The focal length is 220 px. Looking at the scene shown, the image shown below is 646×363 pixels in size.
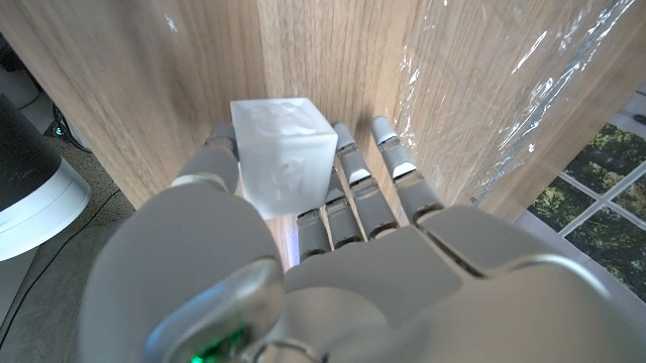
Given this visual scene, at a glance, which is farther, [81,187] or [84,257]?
[84,257]

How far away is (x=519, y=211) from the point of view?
1.856 ft

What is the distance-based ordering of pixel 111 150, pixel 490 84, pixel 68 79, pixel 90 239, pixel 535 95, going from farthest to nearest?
pixel 90 239
pixel 535 95
pixel 490 84
pixel 111 150
pixel 68 79

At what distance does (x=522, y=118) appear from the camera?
0.973 ft

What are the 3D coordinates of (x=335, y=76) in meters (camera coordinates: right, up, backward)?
(0.013, 0.073, -0.160)

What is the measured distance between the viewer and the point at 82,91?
0.373 ft

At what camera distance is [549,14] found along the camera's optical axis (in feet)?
0.667

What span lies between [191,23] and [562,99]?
0.443 m

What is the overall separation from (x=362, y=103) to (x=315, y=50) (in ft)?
0.189

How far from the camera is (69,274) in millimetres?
1015

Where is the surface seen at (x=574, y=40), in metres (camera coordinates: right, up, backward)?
(0.274, 0.143, -0.240)

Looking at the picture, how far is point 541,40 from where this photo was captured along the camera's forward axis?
0.721 feet

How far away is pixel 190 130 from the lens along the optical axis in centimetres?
14.5

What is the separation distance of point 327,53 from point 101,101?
0.131 meters

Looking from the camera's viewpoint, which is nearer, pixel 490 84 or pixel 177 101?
pixel 177 101

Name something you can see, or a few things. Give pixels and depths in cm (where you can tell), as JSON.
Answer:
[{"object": "box", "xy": [283, 151]}, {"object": "wrap", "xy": [505, 101], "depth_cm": 25.8}]

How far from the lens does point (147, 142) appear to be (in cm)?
14.0

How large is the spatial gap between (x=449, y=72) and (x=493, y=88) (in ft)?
0.253
